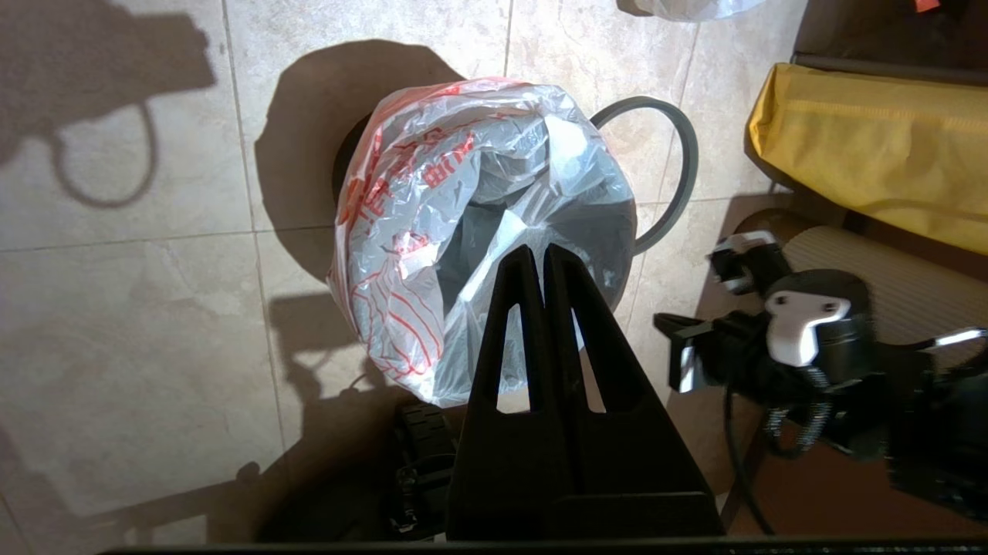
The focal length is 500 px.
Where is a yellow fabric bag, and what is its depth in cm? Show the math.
Position in the image: (876, 139)
Opposite edges: (865, 213), (881, 77)
Size in the image = √((881 - 865)² + (213 - 77)²) = 137 px
Real size ≈ 19.3 cm
Depth = focal length × real size / size in the image = 500 × 19.3 / 137 = 70.4 cm
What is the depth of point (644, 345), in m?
0.975
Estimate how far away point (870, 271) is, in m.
0.754
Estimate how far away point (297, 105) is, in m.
0.544
